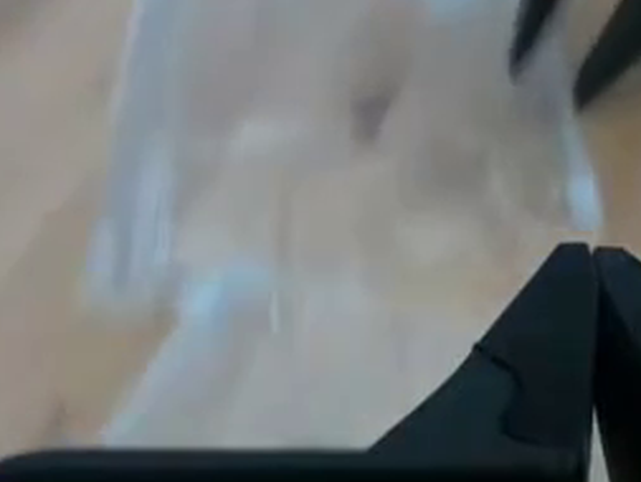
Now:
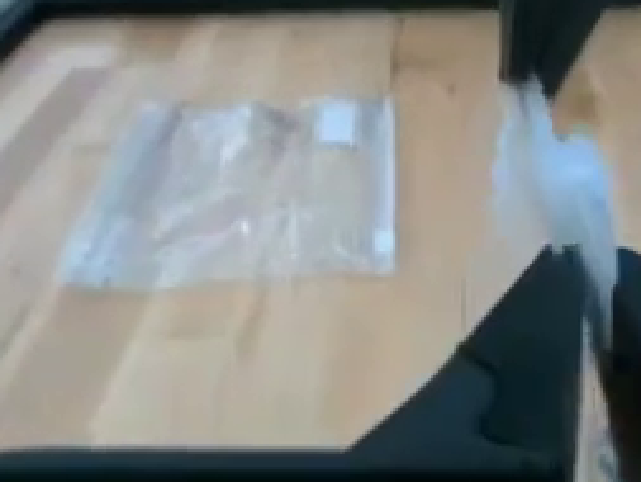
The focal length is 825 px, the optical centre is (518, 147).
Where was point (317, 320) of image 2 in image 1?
out of view
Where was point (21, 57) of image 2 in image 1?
out of view
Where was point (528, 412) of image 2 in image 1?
on the gripper
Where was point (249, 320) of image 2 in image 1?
out of view
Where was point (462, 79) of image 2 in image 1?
out of view
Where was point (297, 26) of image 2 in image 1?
out of view
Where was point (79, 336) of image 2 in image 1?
out of view
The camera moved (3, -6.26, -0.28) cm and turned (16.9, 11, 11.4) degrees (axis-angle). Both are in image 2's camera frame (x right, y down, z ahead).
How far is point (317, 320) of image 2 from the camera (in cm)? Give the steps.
Same point in image 1: out of view, so can't triangulate
Estimated depth ≈ 35.7 cm
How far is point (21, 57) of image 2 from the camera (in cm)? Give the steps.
Same point in image 1: out of view, so can't triangulate
Estimated depth ≈ 56.3 cm
